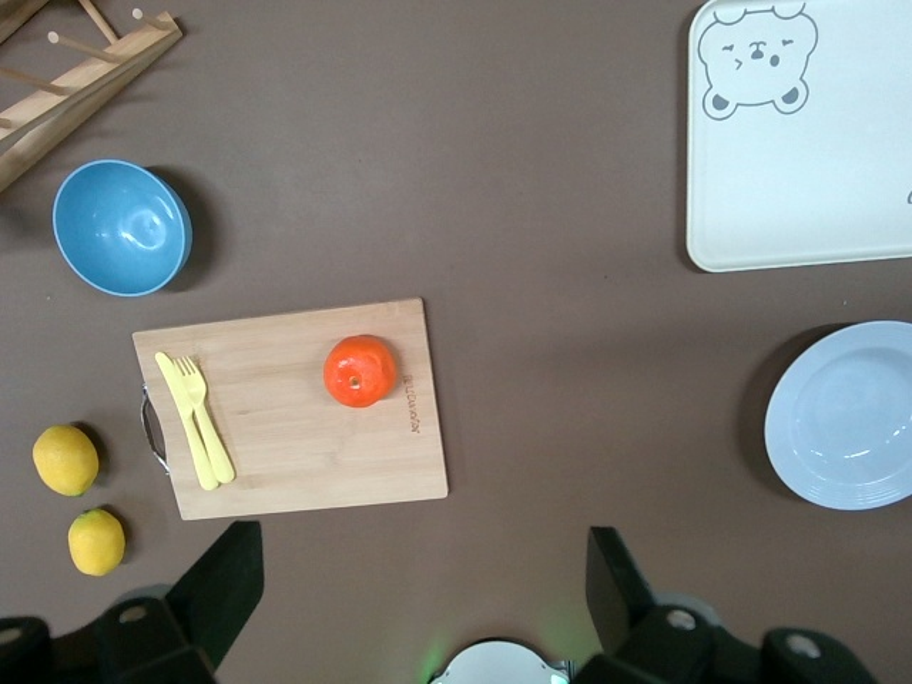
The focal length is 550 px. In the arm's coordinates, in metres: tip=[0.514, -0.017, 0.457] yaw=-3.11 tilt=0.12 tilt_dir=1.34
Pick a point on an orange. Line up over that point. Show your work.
Orange: pixel (359, 369)
Where the gripper would land: (463, 320)
Gap right in the picture ≈ -0.104 m
Gap up in the picture ≈ -0.038 m
Picture right, in the arm's axes = (cos(yaw), sin(yaw)) = (cos(-3.11), sin(-3.11)) = (-1.000, -0.032)
Picture up, in the arm's axes = (-sin(yaw), cos(yaw)) = (0.032, -1.000)
Move = gap right · picture right + gap up · picture up = -0.104 · (-1.000, -0.032) + (-0.038) · (0.032, -1.000) = (0.103, 0.041) m
Goal = tip + move = (0.514, -0.017) + (0.103, 0.041) = (0.617, 0.024) m
Distance to move = √(0.103² + 0.041²) = 0.111 m
Lined up to begin with (within 0.02 m)? 0.111 ≥ 0.02, so no
